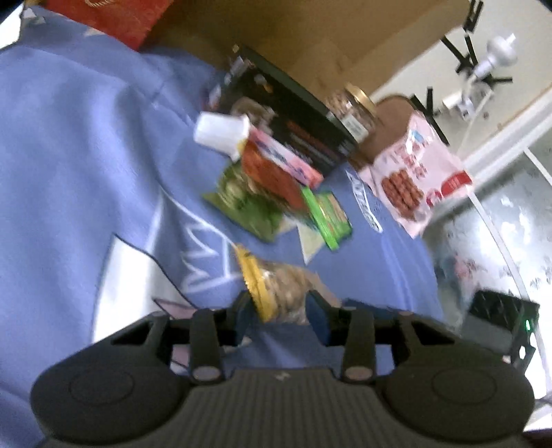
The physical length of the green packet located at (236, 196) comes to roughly 7cm.
